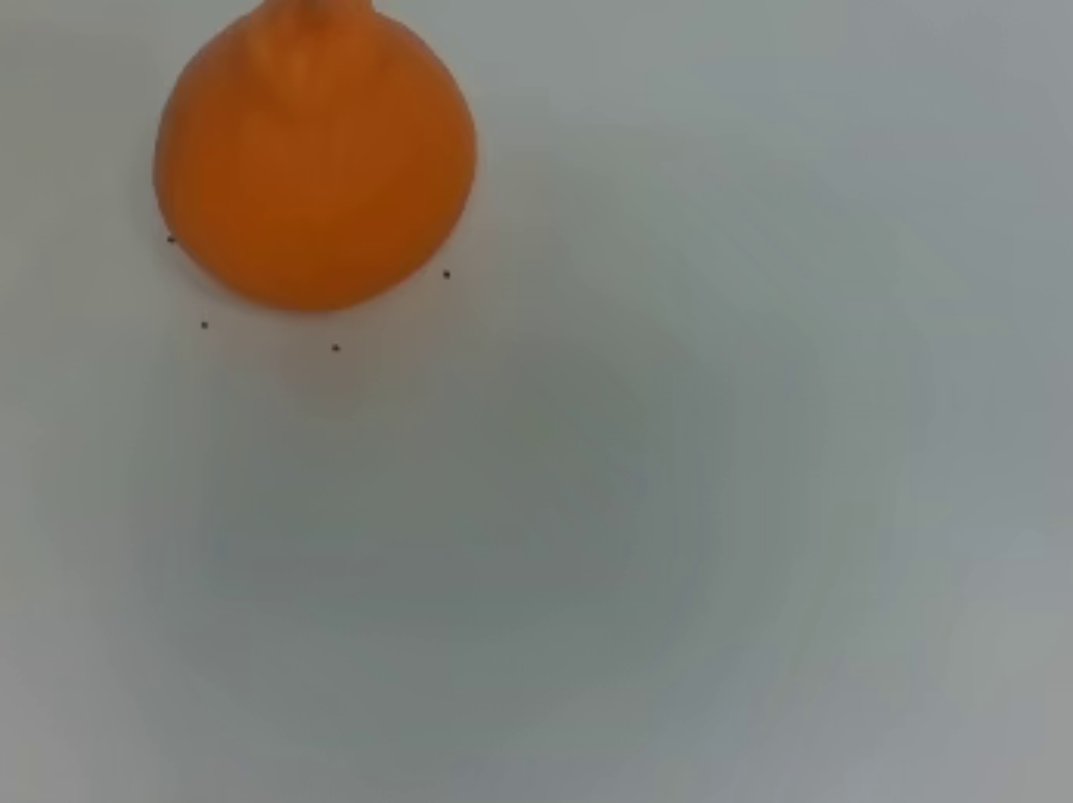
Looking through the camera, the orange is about 44.9 centimetres away.
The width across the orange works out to 8.1 centimetres.
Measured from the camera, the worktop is 44.8 centimetres away.
